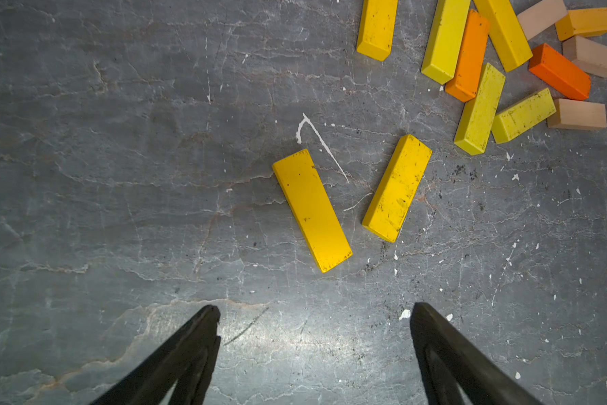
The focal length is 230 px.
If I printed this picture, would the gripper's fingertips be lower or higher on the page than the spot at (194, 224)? Lower
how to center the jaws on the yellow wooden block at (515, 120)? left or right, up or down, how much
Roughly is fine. Right by 9 in, up by 2 in
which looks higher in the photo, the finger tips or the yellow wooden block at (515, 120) The yellow wooden block at (515, 120)
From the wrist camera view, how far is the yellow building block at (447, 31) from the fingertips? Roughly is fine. Around 11 in
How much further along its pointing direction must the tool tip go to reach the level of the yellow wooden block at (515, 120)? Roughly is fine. Around 8 in
